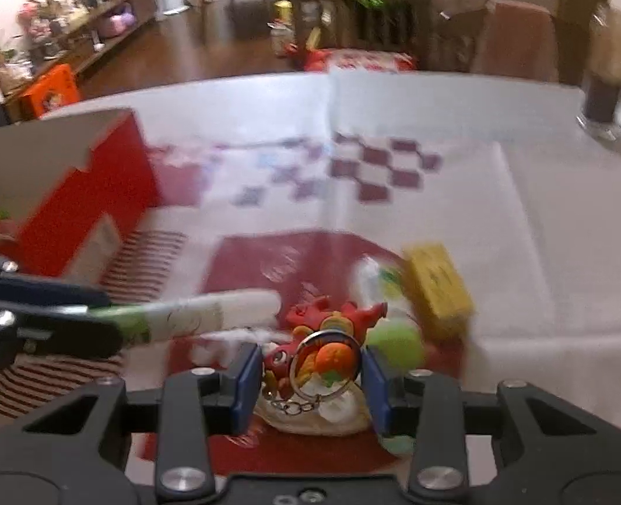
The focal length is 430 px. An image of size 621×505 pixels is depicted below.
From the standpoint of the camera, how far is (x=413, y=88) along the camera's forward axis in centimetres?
59.8

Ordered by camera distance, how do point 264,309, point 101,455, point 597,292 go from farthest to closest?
1. point 597,292
2. point 264,309
3. point 101,455

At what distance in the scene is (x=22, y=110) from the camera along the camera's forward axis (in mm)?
2244

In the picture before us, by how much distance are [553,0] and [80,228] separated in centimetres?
225.4

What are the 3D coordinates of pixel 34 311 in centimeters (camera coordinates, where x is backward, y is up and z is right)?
(-14.3, -2.2, -10.6)

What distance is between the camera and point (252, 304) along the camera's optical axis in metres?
0.199

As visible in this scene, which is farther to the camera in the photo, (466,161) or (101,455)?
(466,161)

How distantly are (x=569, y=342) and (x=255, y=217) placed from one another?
30.3 centimetres

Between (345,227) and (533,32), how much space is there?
32.70 inches

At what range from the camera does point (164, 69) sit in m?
2.870

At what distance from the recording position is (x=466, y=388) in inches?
10.61

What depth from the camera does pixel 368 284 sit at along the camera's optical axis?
0.292 meters

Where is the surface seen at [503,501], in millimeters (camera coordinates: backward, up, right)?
(-49, -34, 27)

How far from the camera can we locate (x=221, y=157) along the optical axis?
0.508m

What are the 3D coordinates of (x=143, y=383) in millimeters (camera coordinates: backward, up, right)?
(-299, -97, -125)

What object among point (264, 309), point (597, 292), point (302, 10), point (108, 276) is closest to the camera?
point (264, 309)

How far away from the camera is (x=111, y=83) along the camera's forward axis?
283.9 centimetres

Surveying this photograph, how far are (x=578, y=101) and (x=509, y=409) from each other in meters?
0.665

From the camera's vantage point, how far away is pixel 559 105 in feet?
1.787

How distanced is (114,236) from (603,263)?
46.2cm

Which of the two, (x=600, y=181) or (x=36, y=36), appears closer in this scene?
(x=600, y=181)

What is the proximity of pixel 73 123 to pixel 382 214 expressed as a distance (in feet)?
1.165

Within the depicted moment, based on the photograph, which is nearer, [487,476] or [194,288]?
[487,476]
